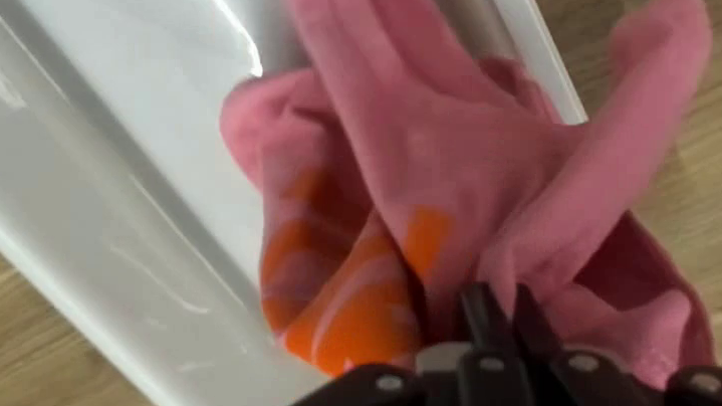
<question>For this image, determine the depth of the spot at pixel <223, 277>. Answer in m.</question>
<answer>0.485m</answer>
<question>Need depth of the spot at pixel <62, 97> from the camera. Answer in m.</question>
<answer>0.408m</answer>
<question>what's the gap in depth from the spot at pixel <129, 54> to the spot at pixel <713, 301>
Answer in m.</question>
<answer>0.076m</answer>
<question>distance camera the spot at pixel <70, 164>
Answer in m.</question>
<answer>0.394m</answer>
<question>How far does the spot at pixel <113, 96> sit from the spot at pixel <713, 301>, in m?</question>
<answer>0.400m</answer>
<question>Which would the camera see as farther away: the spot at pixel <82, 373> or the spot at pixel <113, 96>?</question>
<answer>the spot at pixel <82, 373></answer>
